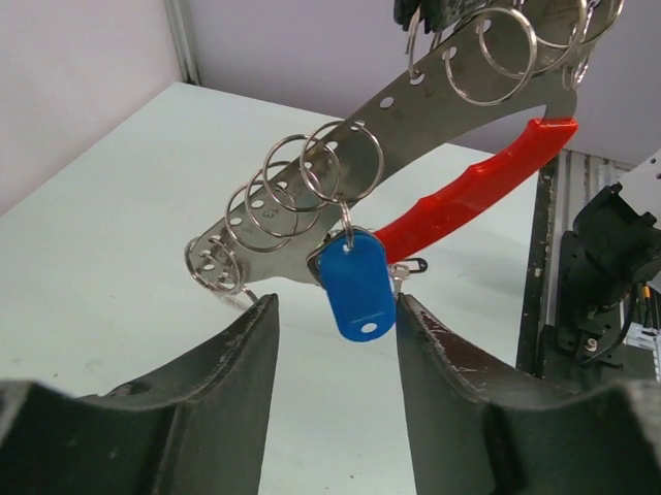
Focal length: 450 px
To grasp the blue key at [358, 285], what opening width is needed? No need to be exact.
Approximately 2 centimeters
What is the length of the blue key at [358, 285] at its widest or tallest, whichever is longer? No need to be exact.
Approximately 4 centimeters
